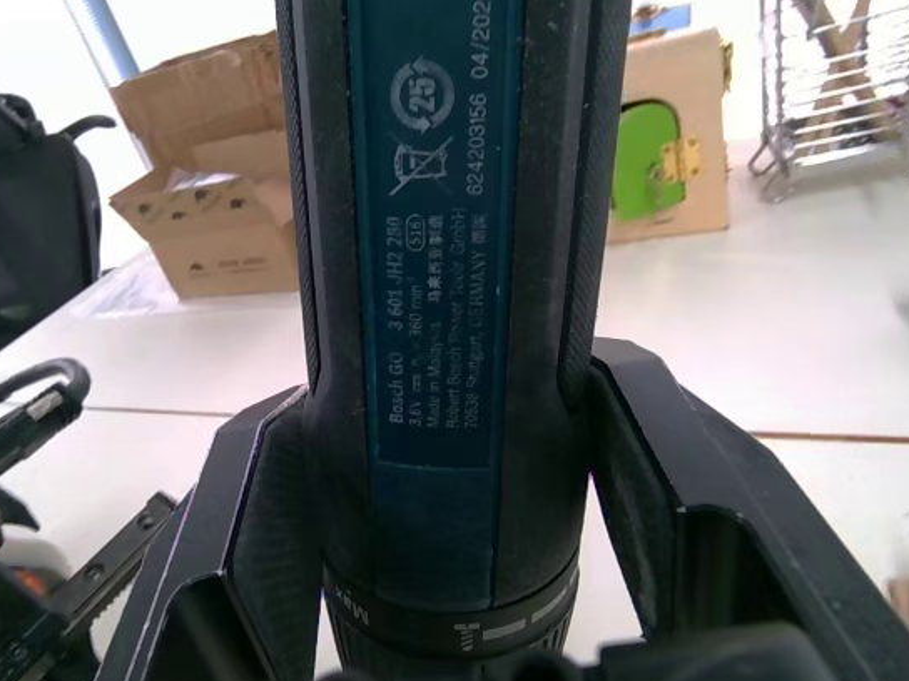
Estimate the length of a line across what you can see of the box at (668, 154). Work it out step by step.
True size: about 12.5 cm
Edges: (668, 27), (668, 234)
Apparent size = 234 - 27 = 207 px
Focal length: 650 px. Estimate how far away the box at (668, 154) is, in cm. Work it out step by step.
Distance from the camera = focal length * true size / apparent size = 650 * 12.5 / 207 = 39.3 cm
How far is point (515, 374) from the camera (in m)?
0.07
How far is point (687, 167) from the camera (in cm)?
40.6
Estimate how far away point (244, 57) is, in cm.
58.1
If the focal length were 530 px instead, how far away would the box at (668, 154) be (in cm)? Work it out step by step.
Distance from the camera = focal length * true size / apparent size = 530 * 12.5 / 207 = 32.0 cm
